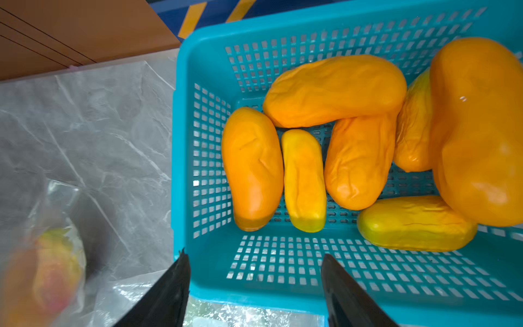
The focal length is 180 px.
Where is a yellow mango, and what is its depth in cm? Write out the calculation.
Pixel: (306, 194)
Edge pixels: (284, 182), (323, 179)
Apparent span = √((323 - 284)² + (182 - 179)²) = 39 px
True span ≈ 4.6 cm
Distance = focal length · true span / apparent span = 180 · 4.6 / 39 = 21.2 cm
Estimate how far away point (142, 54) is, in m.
0.355
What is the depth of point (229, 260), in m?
0.211
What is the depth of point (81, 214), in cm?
33.7
